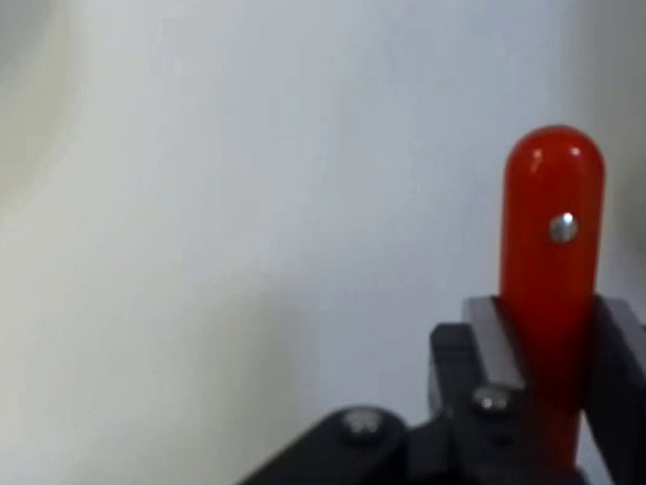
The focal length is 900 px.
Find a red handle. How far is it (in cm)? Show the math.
Location: (553, 201)
Opposite edges: (499, 288), (592, 295)
Span in pixels = sqrt((592 - 499)^2 + (295 - 288)^2) = 93 px
Physical span: about 1.7 cm
Distance = focal length * physical span / span in pixels = 900 * 1.7 / 93 = 16.5 cm
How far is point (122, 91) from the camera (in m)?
0.206
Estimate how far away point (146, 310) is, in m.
0.216
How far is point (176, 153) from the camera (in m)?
0.209
